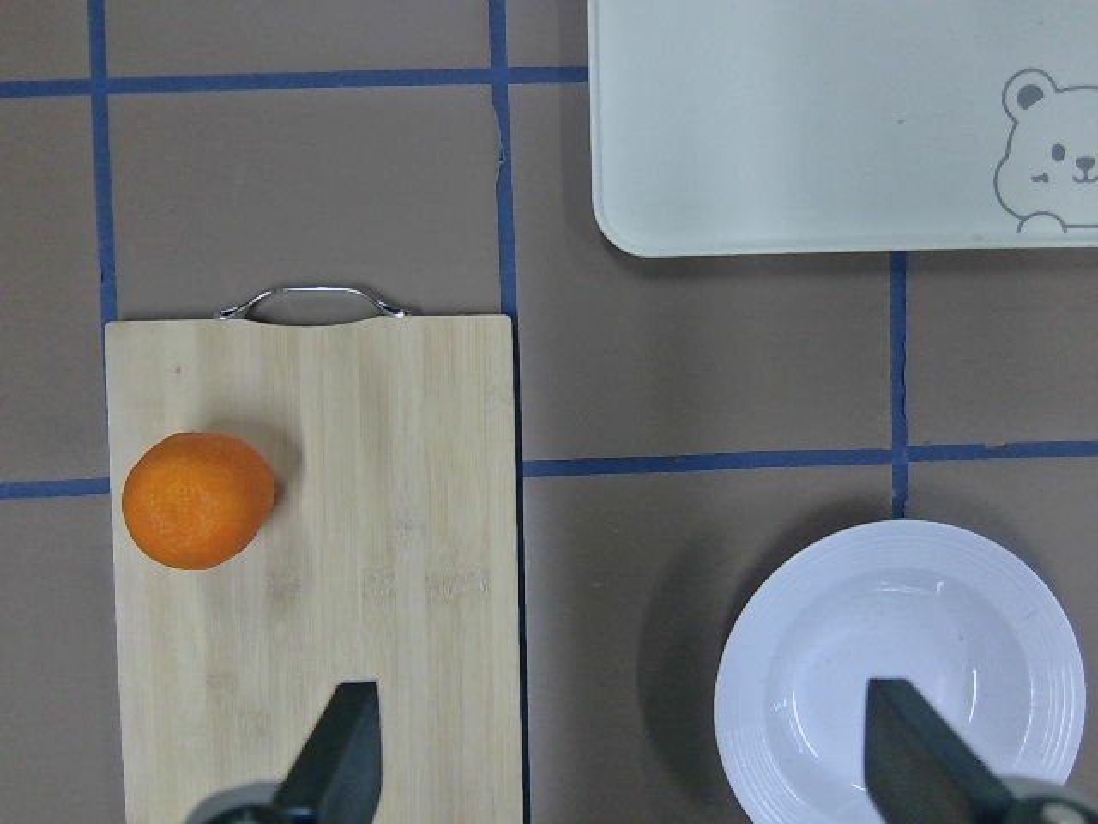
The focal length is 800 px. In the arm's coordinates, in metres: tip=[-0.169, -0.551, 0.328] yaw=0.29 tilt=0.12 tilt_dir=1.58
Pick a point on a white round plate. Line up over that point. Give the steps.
White round plate: pixel (920, 601)
Where the gripper would land: (561, 508)
Error right in the picture: about 0.221 m
Error up in the picture: about -0.062 m
Picture right, in the arm's axes = (cos(yaw), sin(yaw)) = (cos(0.29), sin(0.29)) = (0.958, 0.286)
Picture up, in the arm's axes = (-sin(yaw), cos(yaw)) = (-0.286, 0.958)
Move = error right * picture right + error up * picture up = 0.221 * (0.958, 0.286) + (-0.062) * (-0.286, 0.958) = (0.229, 0.004) m
Goal = tip + move = (-0.169, -0.551) + (0.229, 0.004) = (0.060, -0.547) m
Length of the move = sqrt(0.229^2 + 0.004^2) = 0.229 m
Already lined up (within 0.02 m)? 0.229 >= 0.02, so no
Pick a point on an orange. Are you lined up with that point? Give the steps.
Orange: pixel (199, 490)
Where the gripper would land: (561, 508)
Error right in the picture: about -0.189 m
Error up in the picture: about 0.023 m
Picture right, in the arm's axes = (cos(yaw), sin(yaw)) = (cos(0.29), sin(0.29)) = (0.958, 0.286)
Picture up, in the arm's axes = (-sin(yaw), cos(yaw)) = (-0.286, 0.958)
Move = error right * picture right + error up * picture up = -0.189 * (0.958, 0.286) + 0.023 * (-0.286, 0.958) = (-0.188, -0.032) m
Goal = tip + move = (-0.169, -0.551) + (-0.188, -0.032) = (-0.357, -0.583) m
Length of the move = sqrt((-0.188)^2 + (-0.032)^2) = 0.191 m
Lined up (within 0.02 m)? 0.191 >= 0.02, so no
